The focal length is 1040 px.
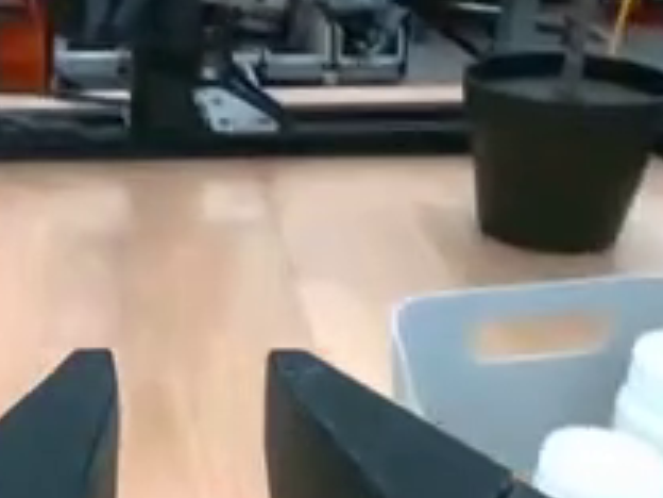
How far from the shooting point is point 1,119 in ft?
2.454

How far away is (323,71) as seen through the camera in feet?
7.953

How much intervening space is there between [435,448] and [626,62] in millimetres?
640

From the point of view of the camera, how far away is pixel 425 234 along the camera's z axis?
669mm

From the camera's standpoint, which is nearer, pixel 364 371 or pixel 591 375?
pixel 591 375

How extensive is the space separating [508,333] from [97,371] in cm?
39.7

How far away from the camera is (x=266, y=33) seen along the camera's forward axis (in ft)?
2.002

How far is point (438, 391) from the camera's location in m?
0.427

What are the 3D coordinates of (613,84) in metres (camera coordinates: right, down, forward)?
(0.165, -0.101, 0.682)

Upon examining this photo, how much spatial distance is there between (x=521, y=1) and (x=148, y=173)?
2087 millimetres

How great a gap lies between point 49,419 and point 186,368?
1.387 feet

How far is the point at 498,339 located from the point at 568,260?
0.186 metres

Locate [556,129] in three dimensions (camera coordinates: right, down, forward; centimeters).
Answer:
(11.9, -6.7, 61.3)

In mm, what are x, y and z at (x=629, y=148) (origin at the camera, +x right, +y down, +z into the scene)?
(160, -57, 627)

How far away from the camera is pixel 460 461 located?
0.083 m

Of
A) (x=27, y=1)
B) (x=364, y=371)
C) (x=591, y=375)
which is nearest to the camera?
(x=591, y=375)

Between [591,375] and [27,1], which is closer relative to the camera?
[591,375]

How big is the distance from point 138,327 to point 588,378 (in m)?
0.216

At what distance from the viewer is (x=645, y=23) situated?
4172mm

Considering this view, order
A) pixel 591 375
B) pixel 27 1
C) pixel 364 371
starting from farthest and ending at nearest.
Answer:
pixel 27 1 → pixel 364 371 → pixel 591 375

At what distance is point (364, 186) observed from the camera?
28.99 inches

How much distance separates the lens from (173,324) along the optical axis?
540mm
